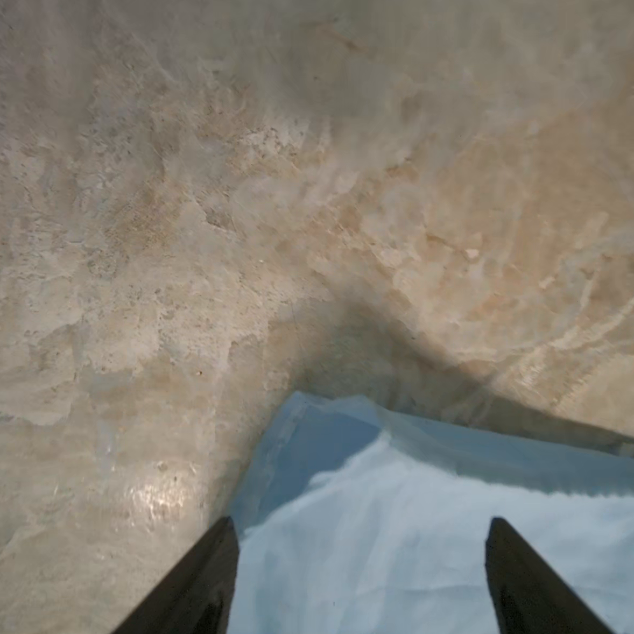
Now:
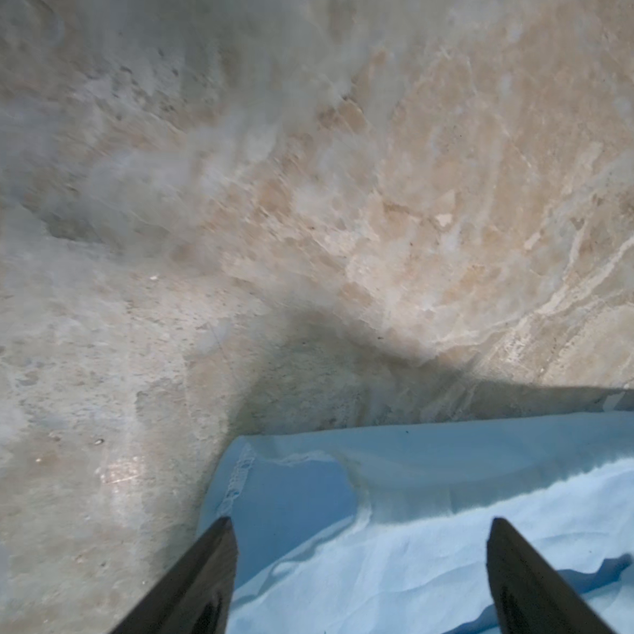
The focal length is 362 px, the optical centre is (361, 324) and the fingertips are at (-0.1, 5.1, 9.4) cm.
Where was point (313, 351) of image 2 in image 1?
[360, 337]
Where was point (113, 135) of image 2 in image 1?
[257, 166]
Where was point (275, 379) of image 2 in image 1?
[329, 354]
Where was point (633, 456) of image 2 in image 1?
out of view
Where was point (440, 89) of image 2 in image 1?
[475, 160]
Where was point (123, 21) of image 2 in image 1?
[277, 103]
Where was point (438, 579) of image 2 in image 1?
[444, 590]
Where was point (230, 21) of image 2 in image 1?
[340, 107]
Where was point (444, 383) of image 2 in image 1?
[464, 390]
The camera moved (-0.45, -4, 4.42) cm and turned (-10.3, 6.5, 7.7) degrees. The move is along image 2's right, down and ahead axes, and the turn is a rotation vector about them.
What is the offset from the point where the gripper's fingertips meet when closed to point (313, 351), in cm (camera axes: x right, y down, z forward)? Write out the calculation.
Same point in image 1: (360, 337)
Lens distortion: small
Without the rotation = (360, 337) rotated by (10.3, -6.5, -7.7) degrees = (316, 274)
Shift in y = 274 - 351 = -77 px
Pixels from centre = 274 - 324 = -50 px
Depth = (focal length × move down - pixels from centre × move ahead) / shift = (362 × (-4) - (-50) × 4.42) / (-77) = (-1448 - (-221)) / (-77) = -1227 / (-77) = 15.9 cm
Right of the camera = (x - centre x) × depth / focal length = (313 - 361) × 15.9 / 362 = -2.1 cm
Down from the camera = (y - centre y) × depth / focal length = (351 - 324) × 15.9 / 362 = 1.2 cm
From the fingertips = (right, down, depth) - fingertips = (-2.1, 1.2, 15.9) - (-0.1, 5.1, 9.4) = (-2.0, -3.9, 6.5) cm
Would the fingertips close on that exact spot? no
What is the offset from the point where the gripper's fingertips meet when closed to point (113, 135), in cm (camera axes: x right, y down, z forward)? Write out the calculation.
Same point in image 1: (257, 166)
Lens distortion: small
Without the rotation = (257, 166) rotated by (10.3, -6.5, -7.7) degrees = (169, 93)
Shift in x = 169 - 113 = 56 px
Pixels from centre = 169 - 361 = -192 px
Depth = (focal length × move right - pixels from centre × move ahead) / shift = (362 × (-0.45) - (-192) × 4.42) / 56 = (-162.9 - (-848.64)) / 56 = 685.74 / 56 = 12.2 cm
Right of the camera ≈ -8.4 cm
Down from the camera ≈ -6.0 cm
From the fingertips = (right, down, depth) - fingertips = (-8.4, -6.0, 12.2) - (-0.1, 5.1, 9.4) = (-8.3, -11.1, 2.8) cm
Would the fingertips close on that exact spot? no
